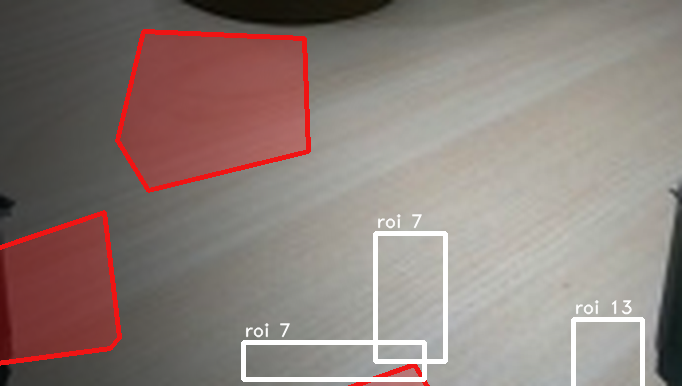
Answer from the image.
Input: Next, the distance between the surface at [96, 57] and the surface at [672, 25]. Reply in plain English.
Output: About 21.4 centimetres.
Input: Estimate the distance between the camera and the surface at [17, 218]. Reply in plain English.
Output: I'd estimate 21.9 centimetres.
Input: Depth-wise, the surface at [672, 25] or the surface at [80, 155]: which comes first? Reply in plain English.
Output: The nearer one is the surface at [80, 155].
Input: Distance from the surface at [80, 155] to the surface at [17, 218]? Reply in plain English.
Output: Just about 3.0 centimetres.
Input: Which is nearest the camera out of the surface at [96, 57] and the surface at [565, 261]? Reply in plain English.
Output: It's the surface at [565, 261].
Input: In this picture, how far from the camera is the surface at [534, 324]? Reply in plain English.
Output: Maybe 20.9 centimetres.
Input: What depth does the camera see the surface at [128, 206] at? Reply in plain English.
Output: I'd estimate 22.7 centimetres.
